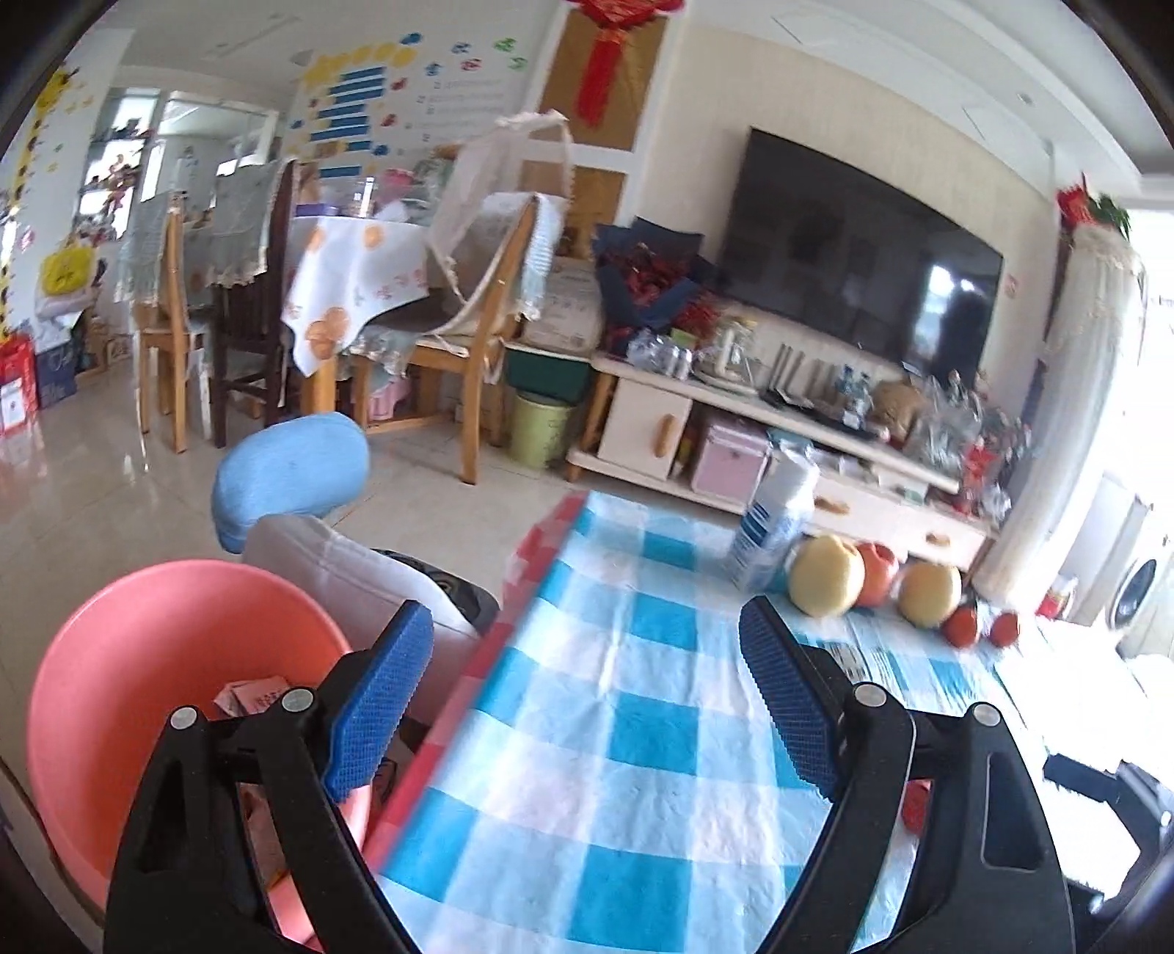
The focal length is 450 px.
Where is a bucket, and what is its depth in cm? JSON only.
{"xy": [540, 419], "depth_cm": 153.1}
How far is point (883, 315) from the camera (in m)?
1.362
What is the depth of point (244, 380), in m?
1.170
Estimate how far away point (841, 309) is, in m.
1.396
